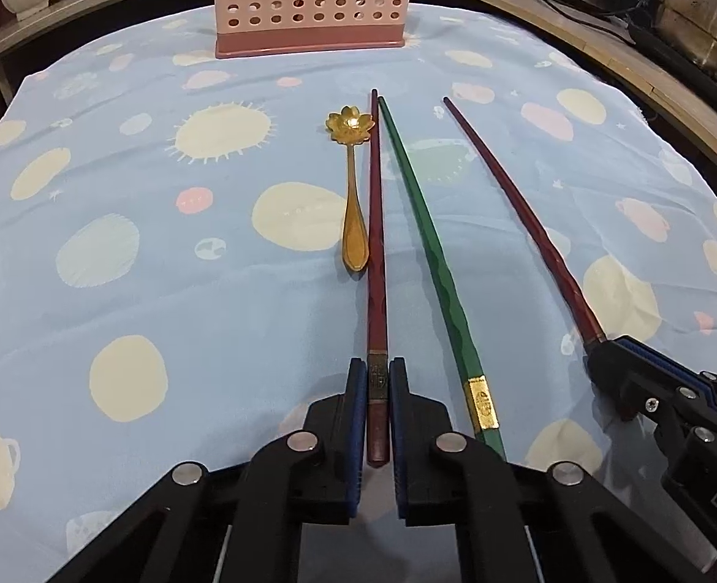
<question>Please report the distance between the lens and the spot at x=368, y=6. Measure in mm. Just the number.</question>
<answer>270</answer>
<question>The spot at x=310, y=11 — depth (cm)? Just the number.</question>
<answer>25.9</answer>
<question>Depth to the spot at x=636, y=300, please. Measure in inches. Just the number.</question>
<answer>6.2</answer>
